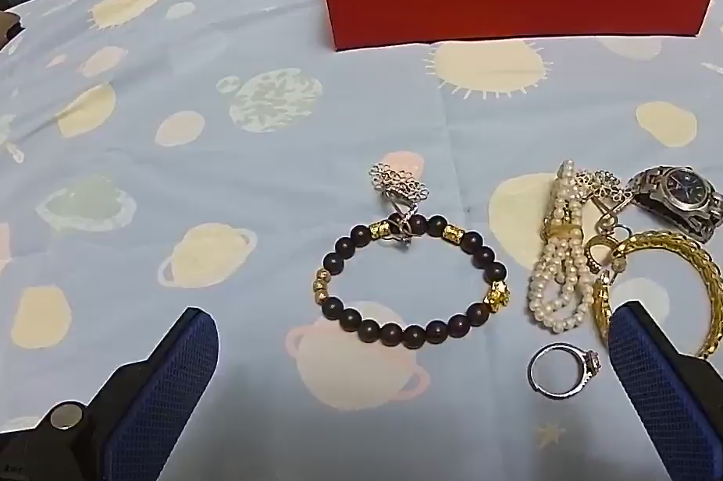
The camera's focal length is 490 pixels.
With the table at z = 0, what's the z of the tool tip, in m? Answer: around 0.040 m
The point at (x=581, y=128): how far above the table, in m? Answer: around 0.000 m
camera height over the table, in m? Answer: around 0.163 m
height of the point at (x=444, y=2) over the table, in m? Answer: around 0.027 m
